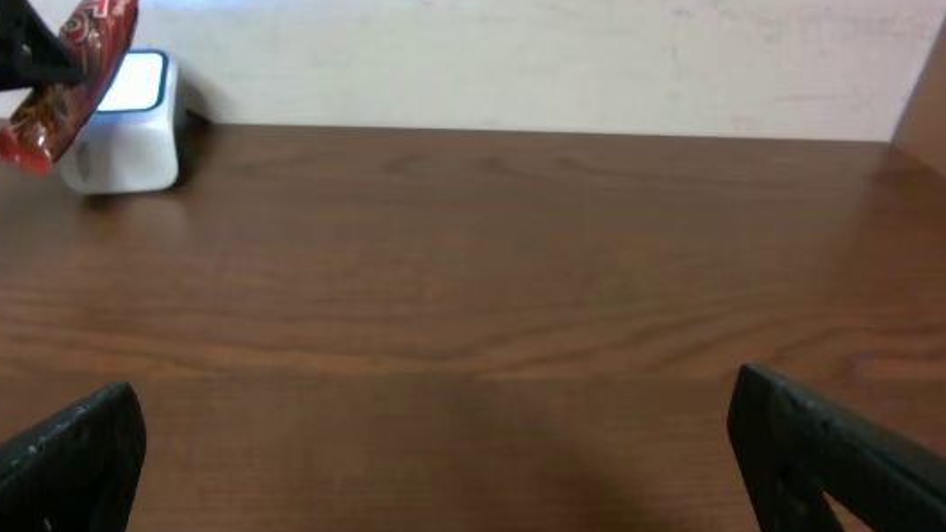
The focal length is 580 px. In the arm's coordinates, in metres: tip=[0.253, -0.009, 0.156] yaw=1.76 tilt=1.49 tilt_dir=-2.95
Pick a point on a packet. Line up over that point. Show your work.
Packet: pixel (90, 72)
Where the gripper would land: below the picture
Offset right in the picture ≈ -0.241 m
Offset up in the picture ≈ 0.336 m
Picture right, in the arm's axes = (cos(yaw), sin(yaw)) = (cos(1.76), sin(1.76)) = (-0.188, 0.982)
Picture up, in the arm's axes = (-sin(yaw), cos(yaw)) = (-0.982, -0.188)
Move = offset right × picture right + offset up × picture up = -0.241 × (-0.188, 0.982) + 0.336 × (-0.982, -0.188) = (-0.285, -0.300) m
Goal = tip + move = (0.253, -0.009) + (-0.285, -0.300) = (-0.032, -0.309) m
Length of the move = √((-0.285)² + (-0.300)²) = 0.414 m
Lined up before the move (within 0.02 m)? 0.414 ≥ 0.02, so no
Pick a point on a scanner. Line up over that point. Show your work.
Scanner: pixel (129, 147)
Where the gripper would land: below the picture
Offset right in the picture ≈ -0.236 m
Offset up in the picture ≈ 0.355 m
Picture right, in the arm's axes = (cos(yaw), sin(yaw)) = (cos(1.76), sin(1.76)) = (-0.188, 0.982)
Picture up, in the arm's axes = (-sin(yaw), cos(yaw)) = (-0.982, -0.188)
Move = offset right × picture right + offset up × picture up = -0.236 × (-0.188, 0.982) + 0.355 × (-0.982, -0.188) = (-0.304, -0.298) m
Goal = tip + move = (0.253, -0.009) + (-0.304, -0.298) = (-0.051, -0.307) m
Length of the move = √((-0.304)² + (-0.298)²) = 0.426 m
Lined up before the move (within 0.02 m)? 0.426 ≥ 0.02, so no
